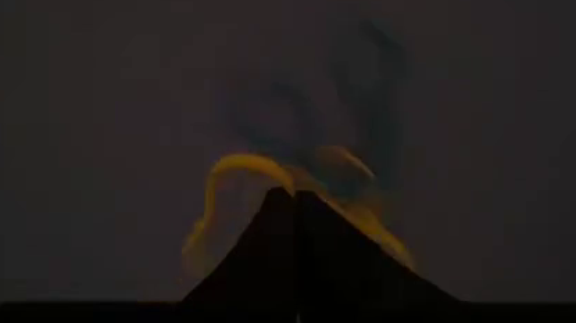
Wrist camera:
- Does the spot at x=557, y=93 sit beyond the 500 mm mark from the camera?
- No.
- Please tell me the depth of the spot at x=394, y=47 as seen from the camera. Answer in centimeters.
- 19.9 cm.
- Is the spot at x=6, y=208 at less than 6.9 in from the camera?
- No.
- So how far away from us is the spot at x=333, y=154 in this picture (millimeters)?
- 212 mm.
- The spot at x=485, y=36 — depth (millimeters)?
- 195 mm.
